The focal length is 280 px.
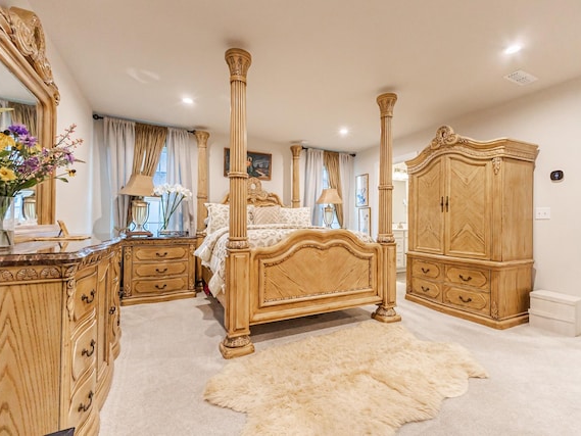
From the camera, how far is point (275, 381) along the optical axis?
1768mm

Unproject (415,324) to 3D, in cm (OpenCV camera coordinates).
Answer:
(126, 107, 275)

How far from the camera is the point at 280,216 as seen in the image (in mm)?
4555

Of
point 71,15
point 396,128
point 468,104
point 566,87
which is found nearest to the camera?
point 71,15

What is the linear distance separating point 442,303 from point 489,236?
0.93 m

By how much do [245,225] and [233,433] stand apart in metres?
1.34

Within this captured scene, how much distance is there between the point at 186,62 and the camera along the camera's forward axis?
2.62 m

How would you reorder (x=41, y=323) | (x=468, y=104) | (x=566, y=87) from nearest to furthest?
1. (x=41, y=323)
2. (x=566, y=87)
3. (x=468, y=104)

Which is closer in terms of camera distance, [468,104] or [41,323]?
[41,323]

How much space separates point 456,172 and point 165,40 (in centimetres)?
311

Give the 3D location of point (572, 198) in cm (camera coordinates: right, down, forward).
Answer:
(280, -19, 262)

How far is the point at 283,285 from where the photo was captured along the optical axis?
2.38m

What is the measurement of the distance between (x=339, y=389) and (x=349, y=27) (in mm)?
2481

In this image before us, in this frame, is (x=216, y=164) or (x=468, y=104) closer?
(x=468, y=104)

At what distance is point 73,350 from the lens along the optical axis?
3.52ft

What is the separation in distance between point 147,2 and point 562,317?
4.23m

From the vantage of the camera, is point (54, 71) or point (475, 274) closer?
point (54, 71)

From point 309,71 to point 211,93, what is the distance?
1189 mm

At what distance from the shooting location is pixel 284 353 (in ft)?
6.98

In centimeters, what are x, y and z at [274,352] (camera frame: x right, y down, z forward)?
(-12, 103, 215)

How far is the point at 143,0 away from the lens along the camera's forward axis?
74.2 inches

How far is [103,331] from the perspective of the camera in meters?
1.59

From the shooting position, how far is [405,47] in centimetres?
225
